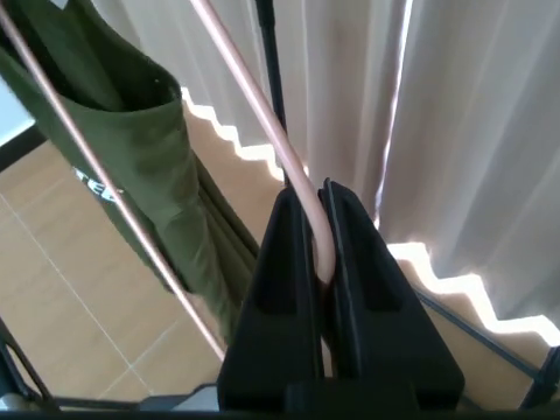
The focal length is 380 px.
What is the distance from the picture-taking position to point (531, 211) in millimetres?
694

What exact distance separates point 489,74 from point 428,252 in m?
0.604

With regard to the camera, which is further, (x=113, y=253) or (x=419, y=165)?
(x=113, y=253)

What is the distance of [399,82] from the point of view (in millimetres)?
678

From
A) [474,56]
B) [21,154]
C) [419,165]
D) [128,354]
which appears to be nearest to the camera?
[474,56]

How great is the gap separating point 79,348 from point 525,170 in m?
1.246

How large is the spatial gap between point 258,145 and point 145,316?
653 millimetres

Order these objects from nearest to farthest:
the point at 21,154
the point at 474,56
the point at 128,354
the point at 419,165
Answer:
the point at 474,56 → the point at 419,165 → the point at 128,354 → the point at 21,154

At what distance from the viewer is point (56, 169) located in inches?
60.20

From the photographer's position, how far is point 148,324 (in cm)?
115.0

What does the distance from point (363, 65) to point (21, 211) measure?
1402 millimetres

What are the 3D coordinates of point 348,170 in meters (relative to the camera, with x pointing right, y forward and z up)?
(0.183, 1.006, 0.104)

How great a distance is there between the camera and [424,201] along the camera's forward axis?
0.900 metres

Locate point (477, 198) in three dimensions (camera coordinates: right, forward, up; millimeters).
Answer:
(409, 769, 23)

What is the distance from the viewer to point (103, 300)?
121.8 centimetres

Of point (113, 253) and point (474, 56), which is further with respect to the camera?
point (113, 253)

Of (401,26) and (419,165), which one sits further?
(419,165)

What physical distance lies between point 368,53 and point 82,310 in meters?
1.128

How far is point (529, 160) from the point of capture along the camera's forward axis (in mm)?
620

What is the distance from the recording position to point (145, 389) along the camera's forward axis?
105.6cm

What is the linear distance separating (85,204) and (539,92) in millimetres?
1420

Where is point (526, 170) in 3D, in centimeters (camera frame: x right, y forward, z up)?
(42.7, 63.9, 6.7)

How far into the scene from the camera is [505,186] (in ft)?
2.280
